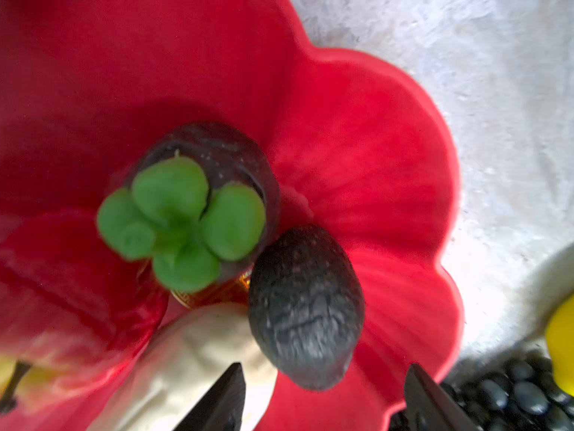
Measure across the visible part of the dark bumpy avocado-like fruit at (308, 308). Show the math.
Real size ≈ 5.0 cm
Endpoints: (261, 349), (354, 271)
Size in pixels = √((354 − 261)² + (349 − 271)²) = 121 px
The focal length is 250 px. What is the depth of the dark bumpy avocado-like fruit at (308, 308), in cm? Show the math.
Distance = focal length × real size / size in pixels = 250 × 5.0 / 121 = 10.3 cm
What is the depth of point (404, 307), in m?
0.13
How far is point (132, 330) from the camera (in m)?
0.10
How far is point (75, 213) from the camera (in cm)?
10.7
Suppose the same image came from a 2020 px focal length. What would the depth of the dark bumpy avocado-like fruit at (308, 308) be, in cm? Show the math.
Distance = focal length × real size / size in pixels = 2020 × 5.0 / 121 = 83.5 cm
